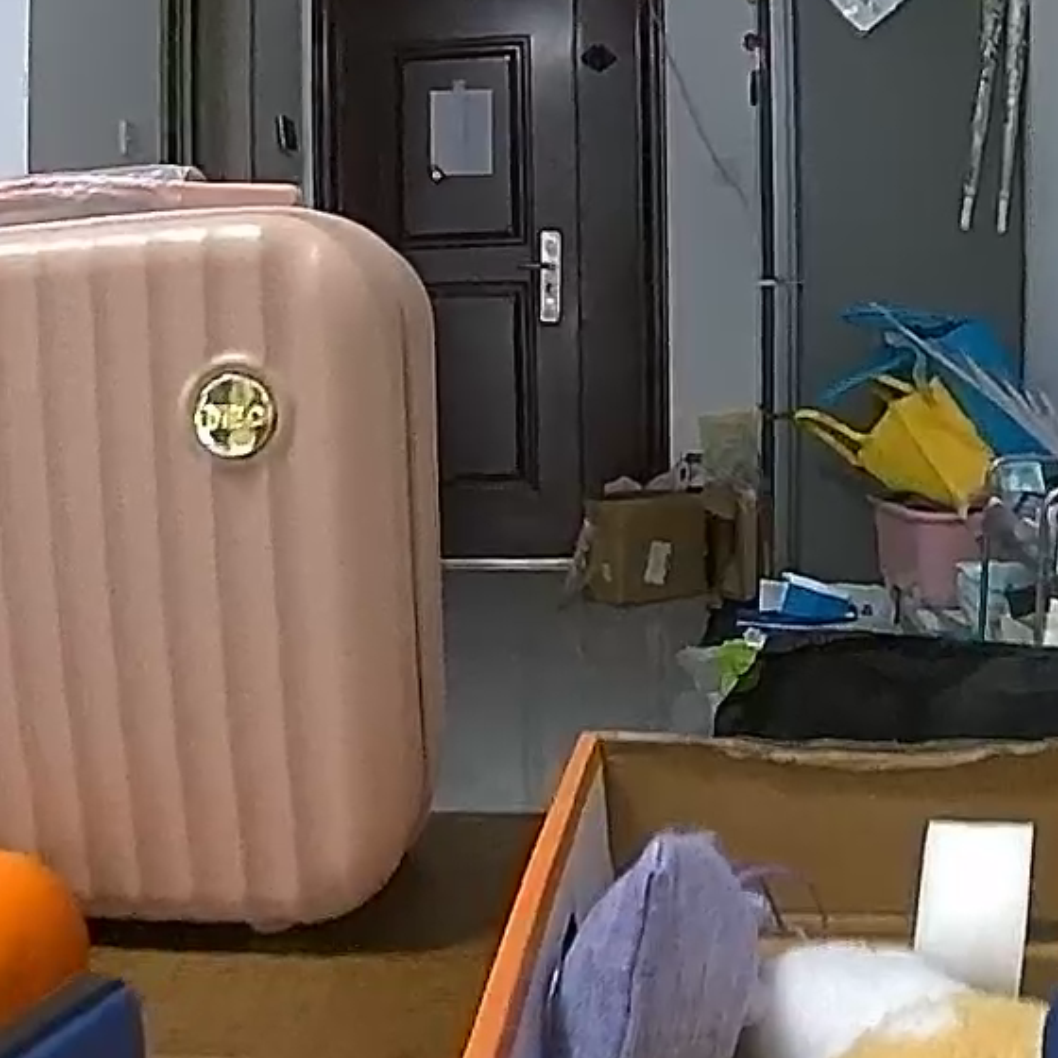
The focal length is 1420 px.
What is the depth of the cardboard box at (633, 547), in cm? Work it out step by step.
Real size: about 38.9 cm
Endpoints: (579, 547), (709, 547)
Apparent size = 709 - 579 = 130 px
Depth = focal length * real size / apparent size = 1420 * 38.9 / 130 = 424.9 cm
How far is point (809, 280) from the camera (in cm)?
287.0
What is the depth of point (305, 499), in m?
0.409
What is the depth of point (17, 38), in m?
2.337
